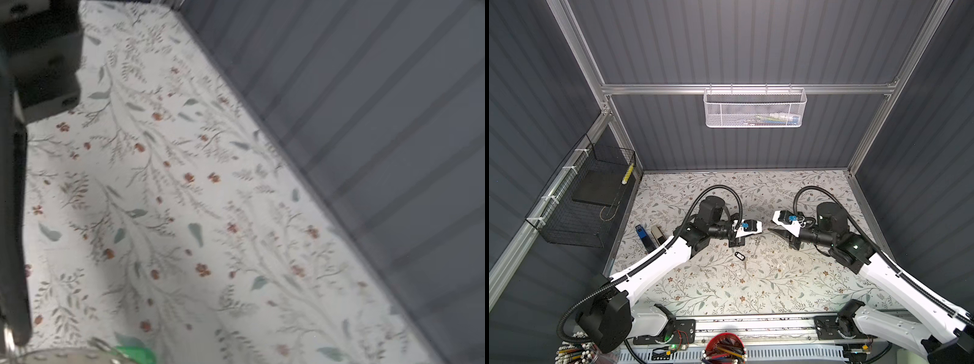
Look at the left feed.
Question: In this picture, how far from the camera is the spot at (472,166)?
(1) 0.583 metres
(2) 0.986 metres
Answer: (1) 0.583 metres

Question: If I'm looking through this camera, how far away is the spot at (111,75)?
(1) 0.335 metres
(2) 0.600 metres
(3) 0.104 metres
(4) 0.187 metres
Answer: (2) 0.600 metres

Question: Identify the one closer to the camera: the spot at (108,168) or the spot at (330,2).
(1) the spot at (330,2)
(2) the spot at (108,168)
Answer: (2) the spot at (108,168)

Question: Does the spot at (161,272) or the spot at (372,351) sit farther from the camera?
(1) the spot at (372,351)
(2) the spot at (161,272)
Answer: (1) the spot at (372,351)

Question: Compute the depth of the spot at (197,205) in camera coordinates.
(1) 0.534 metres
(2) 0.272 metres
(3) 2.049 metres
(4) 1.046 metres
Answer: (1) 0.534 metres

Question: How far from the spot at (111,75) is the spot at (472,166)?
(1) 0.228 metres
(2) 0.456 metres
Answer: (2) 0.456 metres

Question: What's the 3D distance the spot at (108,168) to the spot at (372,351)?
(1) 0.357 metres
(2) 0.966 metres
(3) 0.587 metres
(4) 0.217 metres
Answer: (1) 0.357 metres

